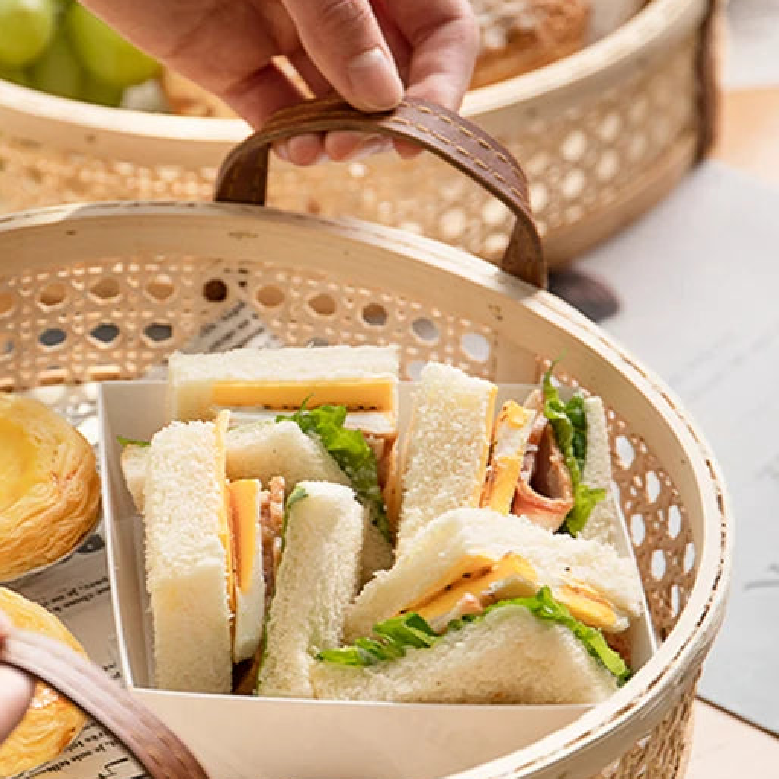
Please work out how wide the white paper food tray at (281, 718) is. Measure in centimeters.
Approximately 12.7 centimeters

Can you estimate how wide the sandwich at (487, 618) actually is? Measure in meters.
Approximately 0.052 meters

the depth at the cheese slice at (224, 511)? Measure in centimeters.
Approximately 70.3 centimeters

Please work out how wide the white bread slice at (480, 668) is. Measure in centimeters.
Approximately 5.0 centimeters

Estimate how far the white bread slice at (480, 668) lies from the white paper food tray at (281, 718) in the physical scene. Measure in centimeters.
Approximately 5.4 centimeters

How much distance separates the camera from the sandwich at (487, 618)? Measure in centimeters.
Approximately 65.7 centimeters

